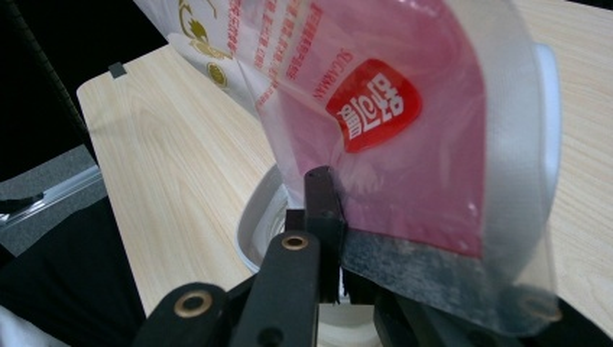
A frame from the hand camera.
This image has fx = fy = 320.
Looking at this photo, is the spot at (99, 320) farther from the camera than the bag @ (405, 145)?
yes
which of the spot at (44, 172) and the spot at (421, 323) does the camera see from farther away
the spot at (44, 172)
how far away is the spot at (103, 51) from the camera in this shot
about 37.4in
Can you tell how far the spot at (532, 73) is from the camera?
about 2.0in
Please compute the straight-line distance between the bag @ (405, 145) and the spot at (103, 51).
about 45.3in
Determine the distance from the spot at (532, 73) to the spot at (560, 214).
about 9.5in
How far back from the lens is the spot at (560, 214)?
about 9.1in
